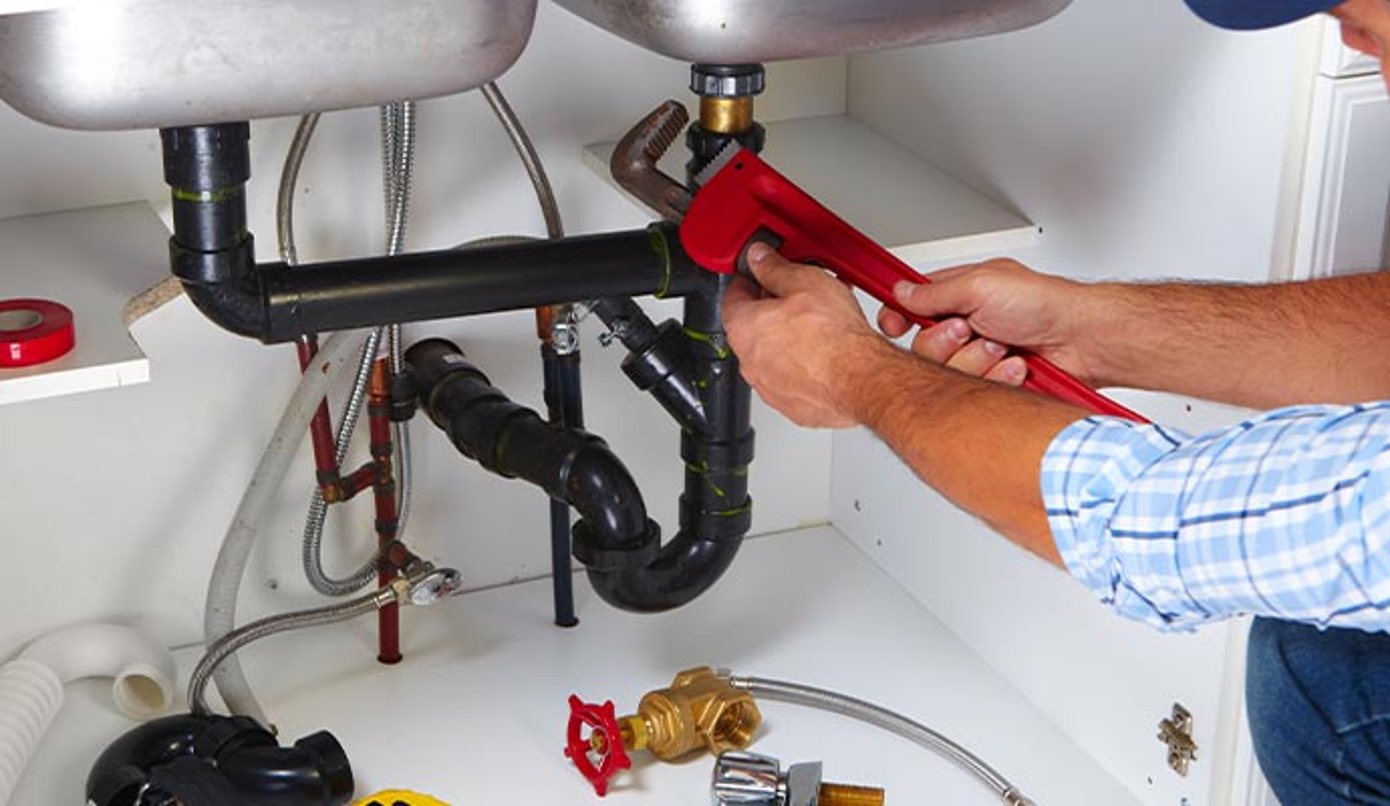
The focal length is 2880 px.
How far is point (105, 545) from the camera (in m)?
2.10
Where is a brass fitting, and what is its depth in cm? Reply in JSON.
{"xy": [691, 718], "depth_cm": 199.1}
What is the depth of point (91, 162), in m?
1.99
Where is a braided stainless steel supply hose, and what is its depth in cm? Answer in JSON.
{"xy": [335, 613], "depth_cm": 202.9}
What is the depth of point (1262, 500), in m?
1.41
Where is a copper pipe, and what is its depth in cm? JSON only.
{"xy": [383, 504], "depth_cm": 209.0}
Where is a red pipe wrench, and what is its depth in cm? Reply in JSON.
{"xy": [822, 242], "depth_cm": 173.3}
